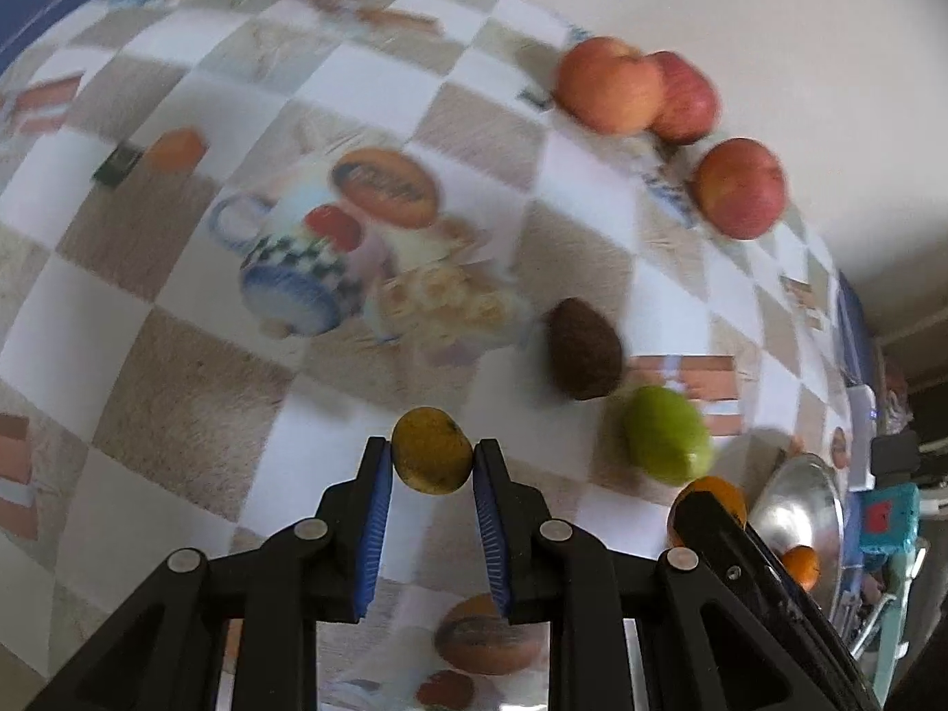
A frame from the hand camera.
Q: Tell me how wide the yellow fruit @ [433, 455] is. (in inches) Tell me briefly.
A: Width-wise, the yellow fruit @ [433, 455] comes in at 0.9 inches.
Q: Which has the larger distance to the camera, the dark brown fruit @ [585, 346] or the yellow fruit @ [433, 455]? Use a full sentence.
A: Of the dark brown fruit @ [585, 346] and the yellow fruit @ [433, 455], the more distant from the viewpoint is the dark brown fruit.
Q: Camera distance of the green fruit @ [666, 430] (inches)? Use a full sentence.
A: From where the picture was taken, the green fruit @ [666, 430] is about 6.3 inches away.
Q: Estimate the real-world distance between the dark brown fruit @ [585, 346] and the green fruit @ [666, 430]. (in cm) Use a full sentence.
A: The real-world distance between the dark brown fruit @ [585, 346] and the green fruit @ [666, 430] is approximately 5.4 centimetres.
